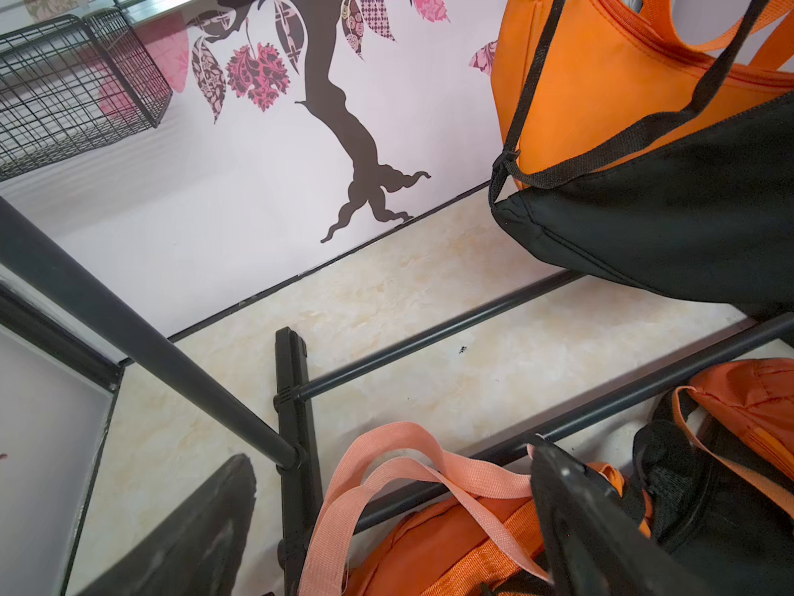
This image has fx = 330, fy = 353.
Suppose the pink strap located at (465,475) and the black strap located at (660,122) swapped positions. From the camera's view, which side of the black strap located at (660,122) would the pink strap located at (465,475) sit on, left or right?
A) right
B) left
A

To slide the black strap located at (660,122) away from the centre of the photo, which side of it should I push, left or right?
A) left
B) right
A

